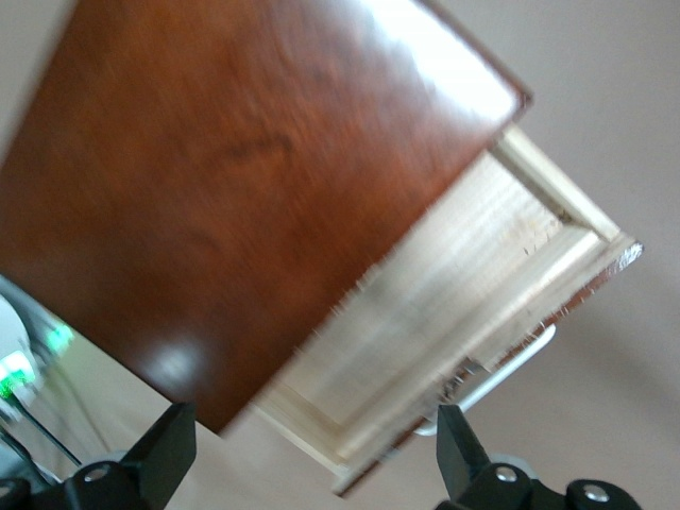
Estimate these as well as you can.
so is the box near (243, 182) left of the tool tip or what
yes
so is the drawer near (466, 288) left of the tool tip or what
no
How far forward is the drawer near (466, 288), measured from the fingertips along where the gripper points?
About 20.8 cm along the axis.
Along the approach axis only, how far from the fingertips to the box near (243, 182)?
Still 12.0 cm.
